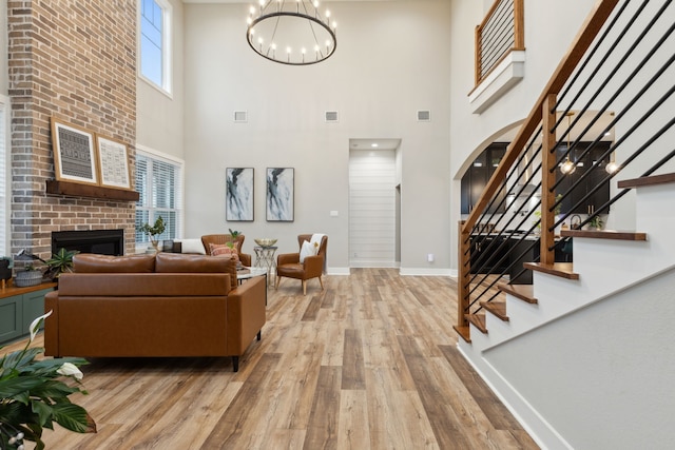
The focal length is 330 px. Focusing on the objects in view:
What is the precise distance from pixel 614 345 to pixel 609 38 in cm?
251

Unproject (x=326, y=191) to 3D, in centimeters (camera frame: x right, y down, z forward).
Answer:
(-24, -73, 703)

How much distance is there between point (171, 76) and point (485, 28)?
19.4 ft

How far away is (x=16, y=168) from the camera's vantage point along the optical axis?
11.6 ft

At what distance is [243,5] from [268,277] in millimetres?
5842

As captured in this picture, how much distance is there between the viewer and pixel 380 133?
7.03m

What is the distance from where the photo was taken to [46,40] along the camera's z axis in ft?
12.2

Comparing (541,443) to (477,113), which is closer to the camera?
(541,443)

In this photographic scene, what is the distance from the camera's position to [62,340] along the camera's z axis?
2398 millimetres

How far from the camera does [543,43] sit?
357cm

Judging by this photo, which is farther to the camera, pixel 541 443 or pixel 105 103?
pixel 105 103

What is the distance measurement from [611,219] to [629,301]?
6367 mm

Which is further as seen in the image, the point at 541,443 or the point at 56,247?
the point at 56,247

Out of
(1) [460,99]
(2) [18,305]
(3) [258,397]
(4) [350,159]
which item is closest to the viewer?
(3) [258,397]

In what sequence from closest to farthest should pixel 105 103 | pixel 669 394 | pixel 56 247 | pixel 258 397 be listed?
pixel 669 394, pixel 258 397, pixel 56 247, pixel 105 103

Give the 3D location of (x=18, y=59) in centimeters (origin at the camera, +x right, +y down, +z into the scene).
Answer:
(-346, -179, 353)

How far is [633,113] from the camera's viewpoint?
2084 millimetres

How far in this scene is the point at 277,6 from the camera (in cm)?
680

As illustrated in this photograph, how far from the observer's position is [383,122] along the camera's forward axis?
7.01 m

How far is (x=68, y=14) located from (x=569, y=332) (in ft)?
19.4

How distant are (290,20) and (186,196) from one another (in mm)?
4402

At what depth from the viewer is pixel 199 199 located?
7.09m

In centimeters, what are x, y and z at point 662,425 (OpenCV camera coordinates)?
(108, 66, 108)
